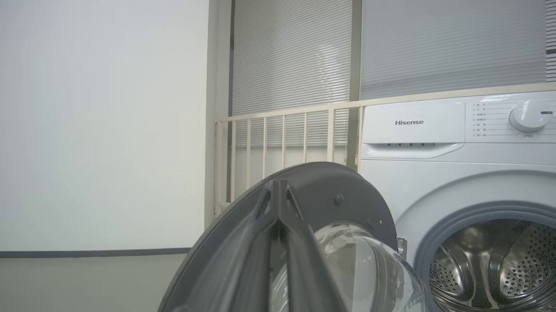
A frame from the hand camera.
Input: Find out if the spot at (438,285) is farther than 90 centimeters from the camera
(yes/no)
Output: No
Input: dist the spot at (421,260) to the spot at (423,264), in cm?
Output: 0.9 centimeters
Input: Report the depth value at the spot at (423,264). (Unit: cm)
Output: 47.7 centimeters
Input: Based on this photo, what's the distance between the spot at (433,222) and the spot at (430,226), in cm?
Output: 1.3 centimeters
